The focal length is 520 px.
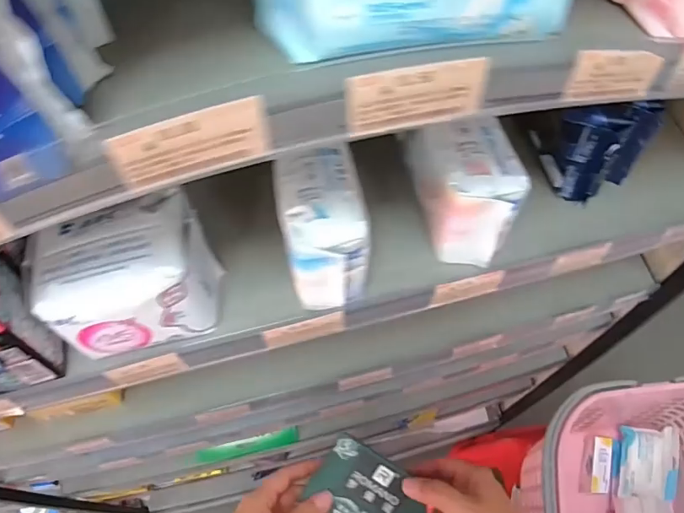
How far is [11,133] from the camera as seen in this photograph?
14.5 centimetres

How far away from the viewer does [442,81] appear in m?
0.188

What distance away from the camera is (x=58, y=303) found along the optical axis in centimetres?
27.5

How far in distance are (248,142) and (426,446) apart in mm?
1139

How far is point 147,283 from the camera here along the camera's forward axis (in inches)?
10.98

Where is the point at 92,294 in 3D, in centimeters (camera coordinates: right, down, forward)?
(-14.4, 1.9, 27.6)

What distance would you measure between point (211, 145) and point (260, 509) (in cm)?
30.6

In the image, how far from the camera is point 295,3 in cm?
17.4

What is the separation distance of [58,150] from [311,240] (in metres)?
0.155

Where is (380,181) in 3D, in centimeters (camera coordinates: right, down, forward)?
(3.1, -5.9, 40.5)

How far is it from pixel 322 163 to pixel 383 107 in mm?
121

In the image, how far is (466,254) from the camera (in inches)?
14.13

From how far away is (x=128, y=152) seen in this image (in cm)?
17.0

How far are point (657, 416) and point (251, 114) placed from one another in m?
0.905

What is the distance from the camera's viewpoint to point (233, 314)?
13.82 inches

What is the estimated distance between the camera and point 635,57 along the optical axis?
0.199 m

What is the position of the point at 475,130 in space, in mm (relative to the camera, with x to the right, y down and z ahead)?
(89, -85, 331)
